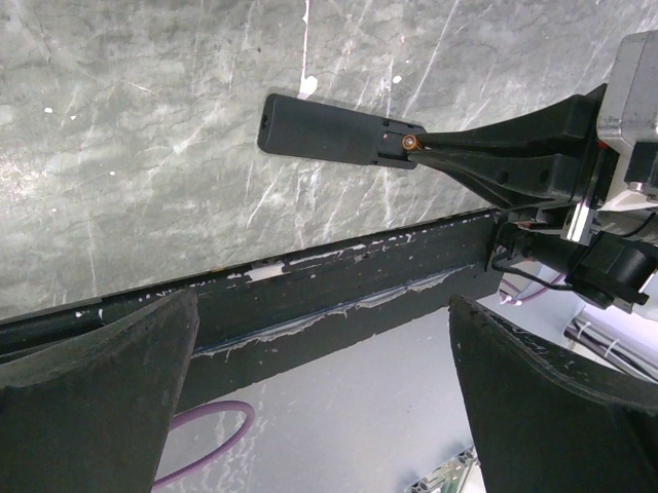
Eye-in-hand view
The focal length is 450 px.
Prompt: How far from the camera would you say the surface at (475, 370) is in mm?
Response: 120 millimetres.

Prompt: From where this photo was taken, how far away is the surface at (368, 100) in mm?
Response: 336 millimetres.

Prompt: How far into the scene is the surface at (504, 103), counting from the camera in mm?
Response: 428 millimetres.

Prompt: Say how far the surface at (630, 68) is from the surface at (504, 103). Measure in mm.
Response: 279 millimetres.

